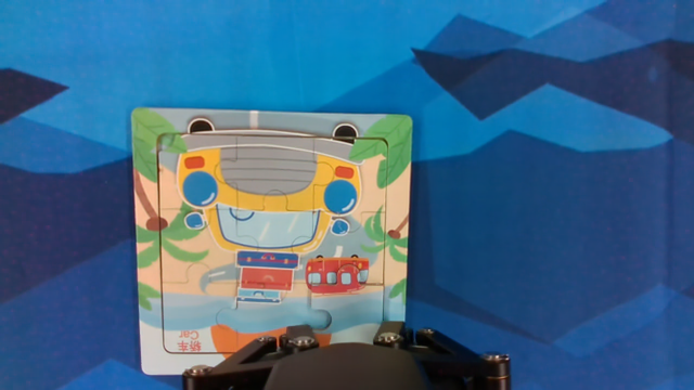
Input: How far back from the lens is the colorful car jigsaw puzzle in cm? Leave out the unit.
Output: 26.8
